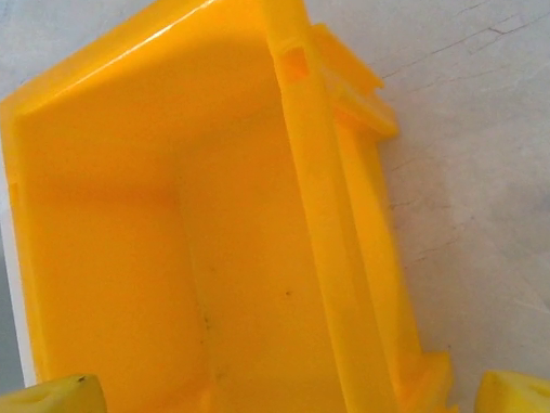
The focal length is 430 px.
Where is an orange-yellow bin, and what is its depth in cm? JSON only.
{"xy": [206, 244], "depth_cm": 20.0}
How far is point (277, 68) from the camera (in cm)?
9.6
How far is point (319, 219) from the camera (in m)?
0.093
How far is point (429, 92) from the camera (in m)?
0.153
